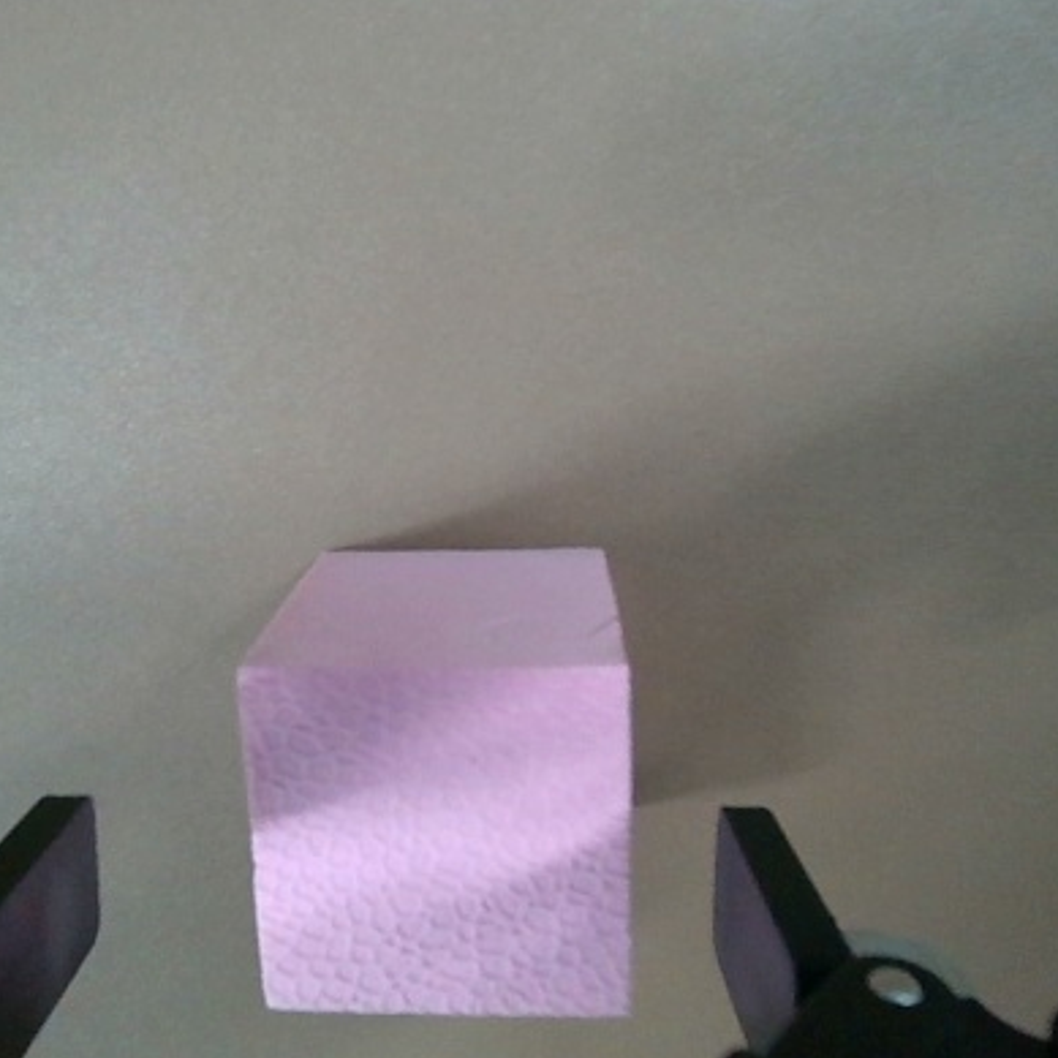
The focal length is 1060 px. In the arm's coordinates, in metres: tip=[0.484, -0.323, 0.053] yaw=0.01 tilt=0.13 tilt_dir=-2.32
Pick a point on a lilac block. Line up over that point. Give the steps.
Lilac block: pixel (431, 694)
Spot straight below the gripper: (407, 858)
Error right in the image ~ 0.005 m
Error up in the image ~ 0.028 m
Image right, in the arm's axes = (cos(yaw), sin(yaw)) = (cos(0.01), sin(0.01)) = (1.000, 0.010)
Image up, in the arm's axes = (-sin(yaw), cos(yaw)) = (-0.010, 1.000)
Move = error right * image right + error up * image up = 0.005 * (1.000, 0.010) + 0.028 * (-0.010, 1.000) = (0.005, 0.028) m
Target = tip + move = (0.484, -0.323) + (0.005, 0.028) = (0.489, -0.295) m
Length of the move = sqrt(0.005**2 + 0.028**2) = 0.028 m
Already lined up (within 0.02 m)? 0.028 >= 0.02, so no
